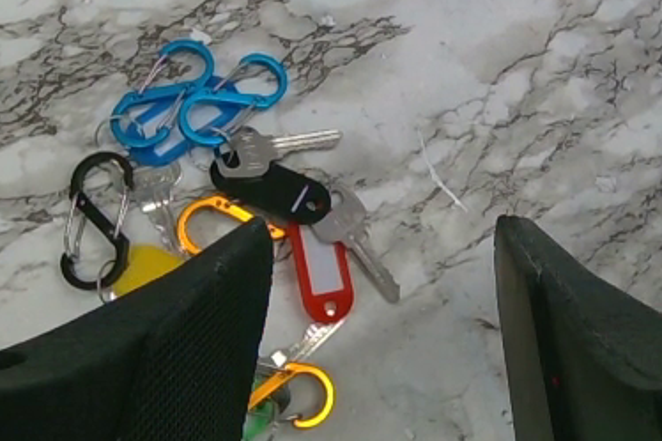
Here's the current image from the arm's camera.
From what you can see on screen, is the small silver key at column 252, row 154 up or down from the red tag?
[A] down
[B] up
[B]
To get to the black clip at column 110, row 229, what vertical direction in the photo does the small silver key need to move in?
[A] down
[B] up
[A]
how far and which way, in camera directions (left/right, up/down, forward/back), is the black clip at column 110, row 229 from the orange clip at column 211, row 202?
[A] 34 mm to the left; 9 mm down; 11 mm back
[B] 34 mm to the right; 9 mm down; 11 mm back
[A]
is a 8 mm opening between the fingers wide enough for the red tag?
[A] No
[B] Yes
[A]
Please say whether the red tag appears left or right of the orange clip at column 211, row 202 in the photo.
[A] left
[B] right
[B]
